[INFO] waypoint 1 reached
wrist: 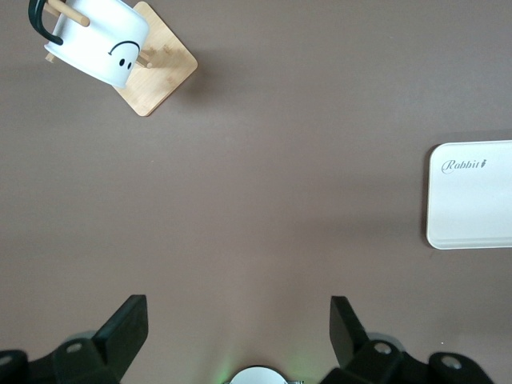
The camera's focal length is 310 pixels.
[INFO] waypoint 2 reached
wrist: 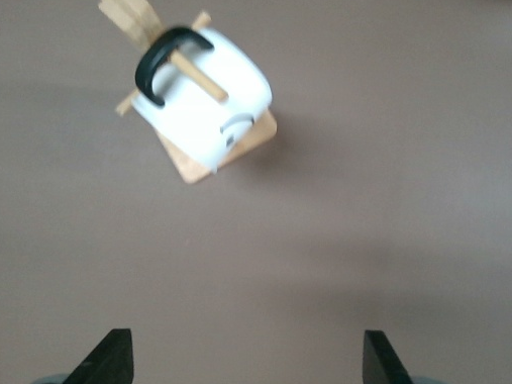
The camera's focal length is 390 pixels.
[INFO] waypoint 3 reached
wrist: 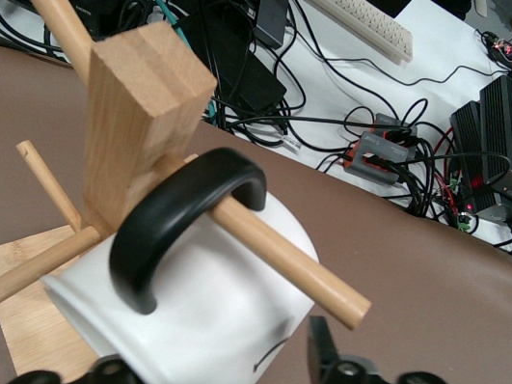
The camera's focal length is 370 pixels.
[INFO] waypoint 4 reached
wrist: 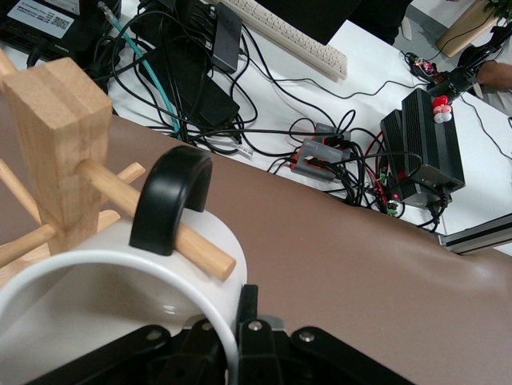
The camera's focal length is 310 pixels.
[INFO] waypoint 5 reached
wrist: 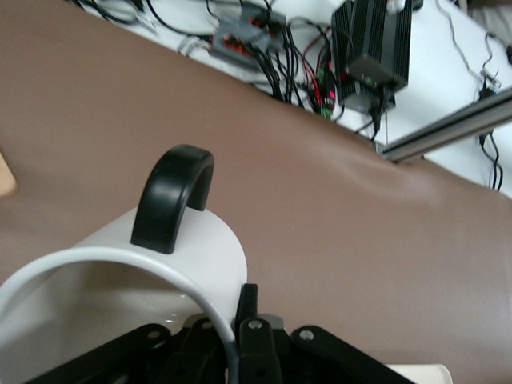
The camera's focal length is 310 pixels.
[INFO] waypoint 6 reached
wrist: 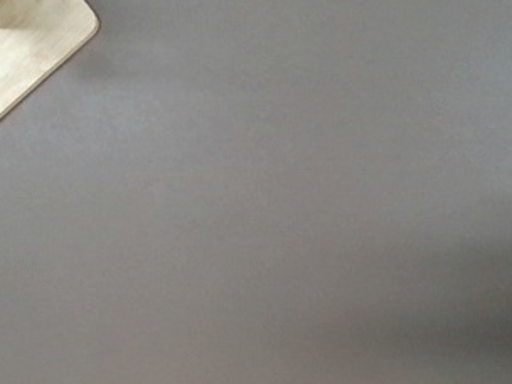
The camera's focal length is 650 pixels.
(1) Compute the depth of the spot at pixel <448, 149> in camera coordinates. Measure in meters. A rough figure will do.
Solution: 0.62 m
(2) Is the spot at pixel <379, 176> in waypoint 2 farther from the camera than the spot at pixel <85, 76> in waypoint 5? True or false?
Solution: true
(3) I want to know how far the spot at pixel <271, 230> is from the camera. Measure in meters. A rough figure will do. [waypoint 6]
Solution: 0.62 m
